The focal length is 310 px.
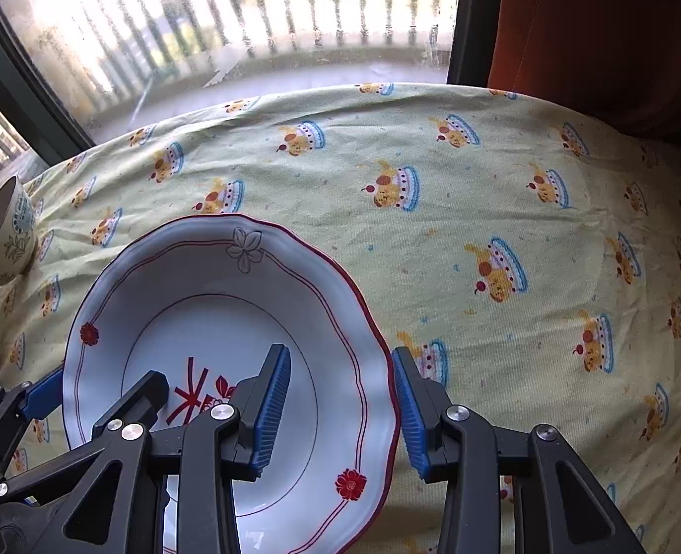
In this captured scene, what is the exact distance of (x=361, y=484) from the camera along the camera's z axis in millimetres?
86

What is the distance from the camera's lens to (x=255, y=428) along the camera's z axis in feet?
0.23

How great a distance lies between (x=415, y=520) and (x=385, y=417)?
0.08 meters

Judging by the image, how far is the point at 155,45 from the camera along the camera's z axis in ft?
4.21

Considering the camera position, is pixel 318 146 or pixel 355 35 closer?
pixel 318 146

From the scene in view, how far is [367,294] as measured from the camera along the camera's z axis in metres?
0.16

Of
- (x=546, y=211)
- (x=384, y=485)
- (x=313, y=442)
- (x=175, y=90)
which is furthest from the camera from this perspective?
(x=175, y=90)

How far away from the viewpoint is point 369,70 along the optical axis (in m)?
1.42

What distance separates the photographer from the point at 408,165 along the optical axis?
19.3 centimetres

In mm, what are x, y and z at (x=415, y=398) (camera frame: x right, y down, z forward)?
(22, 36, 83)

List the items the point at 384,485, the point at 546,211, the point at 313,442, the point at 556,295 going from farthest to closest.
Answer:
the point at 546,211 → the point at 556,295 → the point at 313,442 → the point at 384,485

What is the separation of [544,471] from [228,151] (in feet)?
0.84

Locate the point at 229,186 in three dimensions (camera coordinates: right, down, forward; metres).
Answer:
(-0.078, -0.064, 0.198)

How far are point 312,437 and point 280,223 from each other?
124mm

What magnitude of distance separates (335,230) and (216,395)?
11.2cm

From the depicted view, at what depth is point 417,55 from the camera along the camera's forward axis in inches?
57.68

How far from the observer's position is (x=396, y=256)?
6.66 inches

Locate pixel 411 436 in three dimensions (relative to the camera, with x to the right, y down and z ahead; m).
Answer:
(0.021, 0.047, 0.080)

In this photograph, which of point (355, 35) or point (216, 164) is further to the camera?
point (355, 35)

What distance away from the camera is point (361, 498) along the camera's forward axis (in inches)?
3.25

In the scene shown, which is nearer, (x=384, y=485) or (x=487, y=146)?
(x=384, y=485)

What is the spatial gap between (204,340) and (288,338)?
4.4cm

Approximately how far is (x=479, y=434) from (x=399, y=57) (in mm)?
1998
